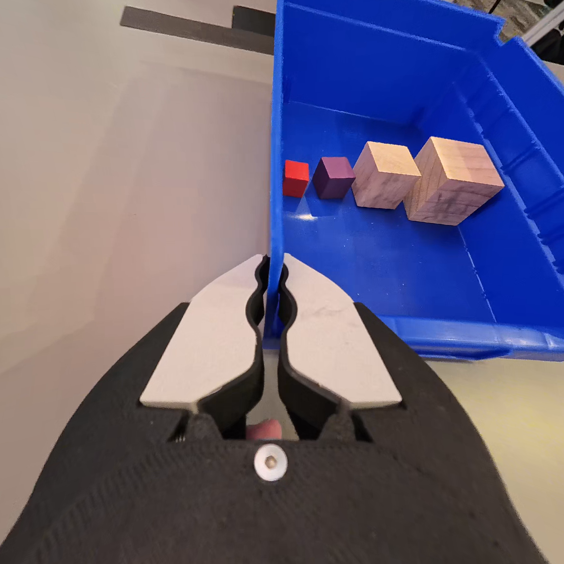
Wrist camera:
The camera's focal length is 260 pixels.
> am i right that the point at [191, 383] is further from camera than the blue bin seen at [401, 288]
no
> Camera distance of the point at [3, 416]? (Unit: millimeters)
131 millimeters
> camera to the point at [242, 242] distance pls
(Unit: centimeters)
21 centimeters
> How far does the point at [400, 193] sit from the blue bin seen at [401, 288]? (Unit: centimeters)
8 centimeters
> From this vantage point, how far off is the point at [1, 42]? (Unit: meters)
0.25 meters
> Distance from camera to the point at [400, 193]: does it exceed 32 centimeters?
no
